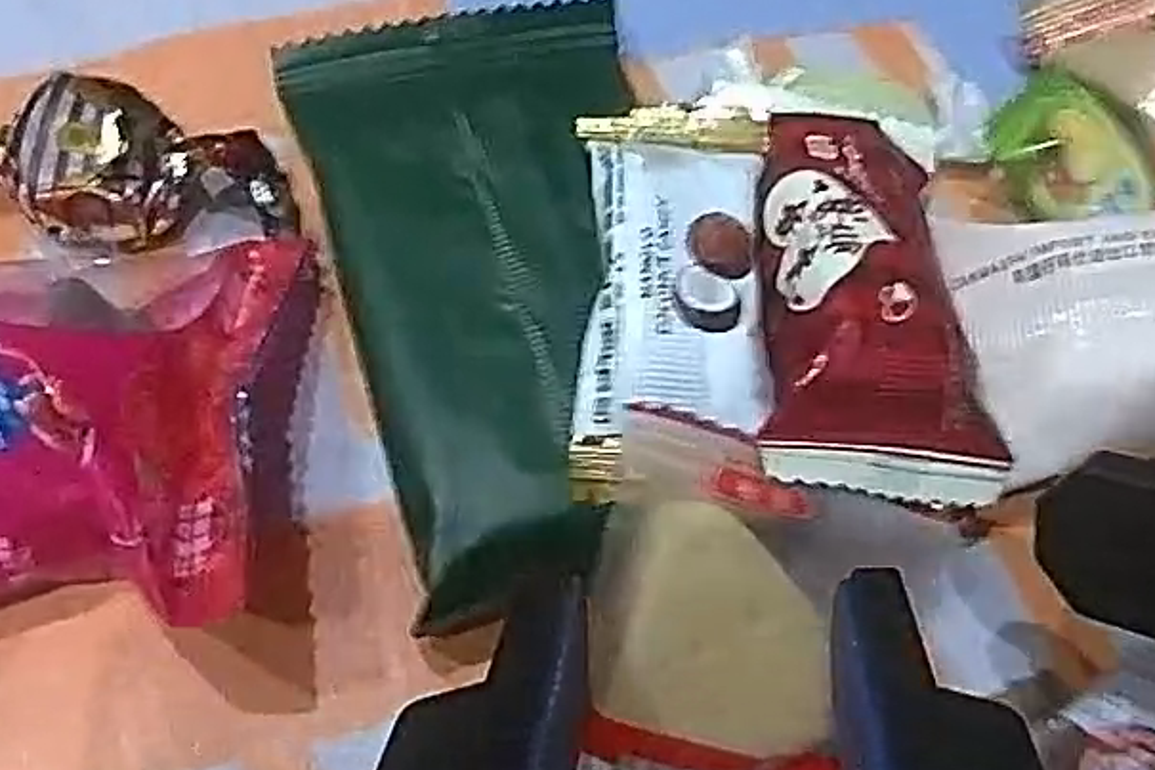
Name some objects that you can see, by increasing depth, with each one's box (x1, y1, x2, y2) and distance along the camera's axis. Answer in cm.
1. white snack packet: [571, 113, 771, 497], 14.1 cm
2. dark red candy packet: [756, 113, 1010, 508], 14.5 cm
3. green snack packet: [273, 0, 632, 634], 15.8 cm

